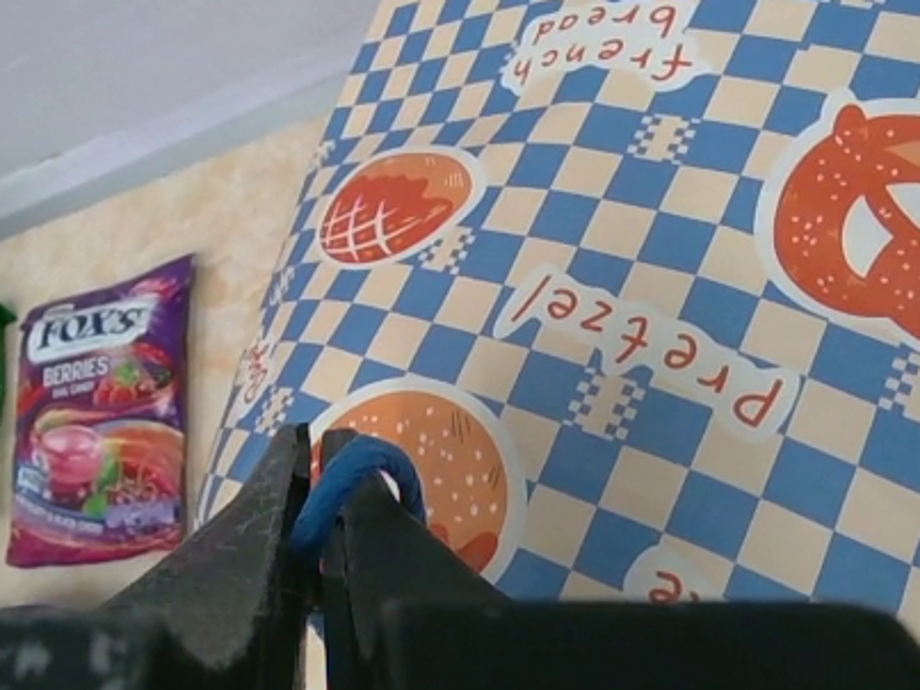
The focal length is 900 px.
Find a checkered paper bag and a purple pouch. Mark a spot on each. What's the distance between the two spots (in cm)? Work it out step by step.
Checkered paper bag: pixel (681, 243), depth ≈ 15.6 cm
Purple pouch: pixel (103, 352), depth ≈ 49.6 cm
Difference in the image plane ≈ 19.5 cm
Depth difference = 49.6 - 15.6 = 34.0 cm
Straight-line distance = √(difference in the image plane² + depth difference²) = √(19.5² + 34.0²) = 39.2 cm
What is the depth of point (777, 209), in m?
0.151
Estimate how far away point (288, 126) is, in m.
0.510
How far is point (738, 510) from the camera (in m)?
0.138
